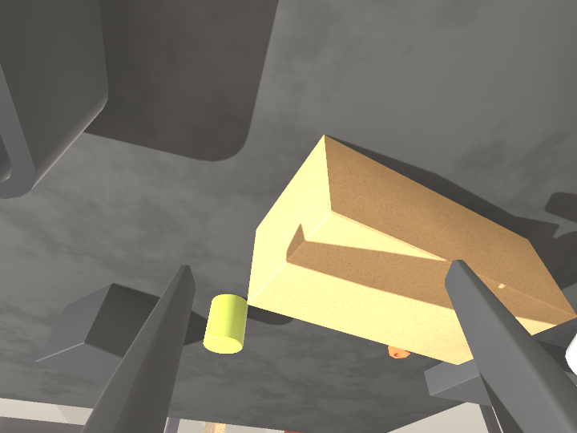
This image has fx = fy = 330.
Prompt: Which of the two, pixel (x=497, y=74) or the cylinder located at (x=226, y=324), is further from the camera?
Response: The cylinder located at (x=226, y=324)

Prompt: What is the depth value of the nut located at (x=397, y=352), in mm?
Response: 358mm

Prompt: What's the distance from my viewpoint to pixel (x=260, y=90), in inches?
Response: 6.4in

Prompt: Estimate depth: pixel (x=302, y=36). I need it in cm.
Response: 14.5cm

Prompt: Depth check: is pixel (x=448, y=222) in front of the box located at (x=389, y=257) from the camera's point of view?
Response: No

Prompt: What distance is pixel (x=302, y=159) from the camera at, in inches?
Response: 7.6in

